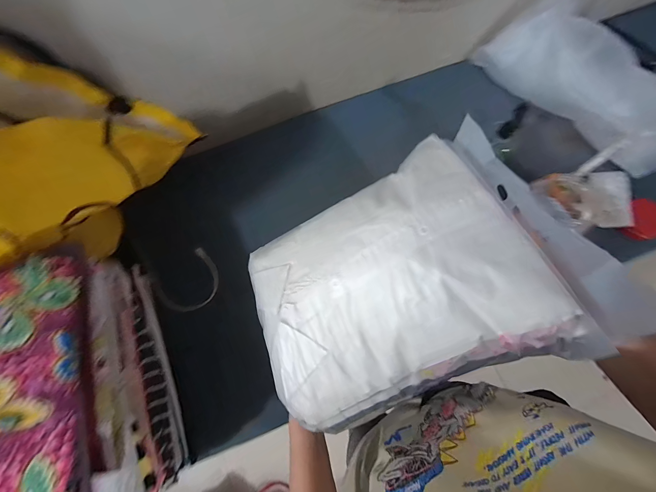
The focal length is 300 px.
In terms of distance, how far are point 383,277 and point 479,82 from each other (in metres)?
0.72

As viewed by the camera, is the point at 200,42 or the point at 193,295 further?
the point at 193,295

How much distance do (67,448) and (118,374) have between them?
109 millimetres

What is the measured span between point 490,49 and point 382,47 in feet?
0.91

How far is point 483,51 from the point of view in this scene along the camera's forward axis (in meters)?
0.72

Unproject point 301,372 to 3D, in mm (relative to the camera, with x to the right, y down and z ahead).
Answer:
(-30, 146, 342)

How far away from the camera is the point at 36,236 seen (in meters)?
0.44

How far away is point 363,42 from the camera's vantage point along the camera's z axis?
62.2cm

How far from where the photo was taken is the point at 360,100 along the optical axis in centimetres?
72.8

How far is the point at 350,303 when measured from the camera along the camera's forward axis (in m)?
0.32

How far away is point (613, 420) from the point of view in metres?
0.49

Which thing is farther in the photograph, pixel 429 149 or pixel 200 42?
pixel 200 42

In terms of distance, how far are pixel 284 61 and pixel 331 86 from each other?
0.429 feet

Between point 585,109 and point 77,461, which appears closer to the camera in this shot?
point 77,461

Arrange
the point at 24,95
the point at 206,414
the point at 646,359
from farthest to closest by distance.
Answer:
the point at 206,414, the point at 24,95, the point at 646,359

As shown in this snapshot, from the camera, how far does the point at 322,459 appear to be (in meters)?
0.40

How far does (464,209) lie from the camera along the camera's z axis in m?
0.30

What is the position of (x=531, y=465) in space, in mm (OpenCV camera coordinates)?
(158, 170, 230)

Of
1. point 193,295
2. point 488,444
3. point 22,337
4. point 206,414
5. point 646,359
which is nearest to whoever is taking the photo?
point 488,444

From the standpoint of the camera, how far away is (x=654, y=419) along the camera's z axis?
0.32 meters

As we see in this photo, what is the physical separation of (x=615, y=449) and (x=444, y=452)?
127 mm

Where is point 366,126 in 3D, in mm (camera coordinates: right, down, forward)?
(98, -302, 749)

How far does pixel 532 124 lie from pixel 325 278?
2.340ft
